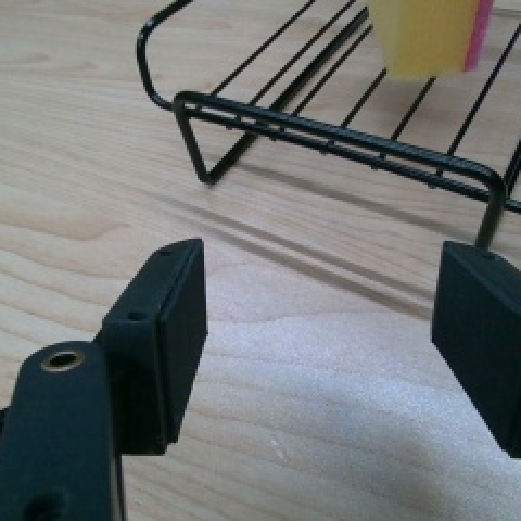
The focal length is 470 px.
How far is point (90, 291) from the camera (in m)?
0.167
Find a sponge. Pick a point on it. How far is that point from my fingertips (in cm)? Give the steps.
Where the fingertips would meet: pixel (318, 296), depth ≈ 11.2 cm
Sponge: pixel (430, 31), depth ≈ 15.0 cm
Forward = object depth − fingertip depth = 15.0 − 11.2 = 3.8 cm
Right of the fingertips ≈ 3.9 cm
Down from the fingertips ≈ -8.2 cm
Total distance = √(forward² + right² + down²) = √(3.8² + 3.9² + (-8.2)²) = 9.8 cm
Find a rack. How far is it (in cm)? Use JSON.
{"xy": [274, 120], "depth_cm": 14.1}
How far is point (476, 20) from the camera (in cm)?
14.7
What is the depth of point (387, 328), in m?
0.145
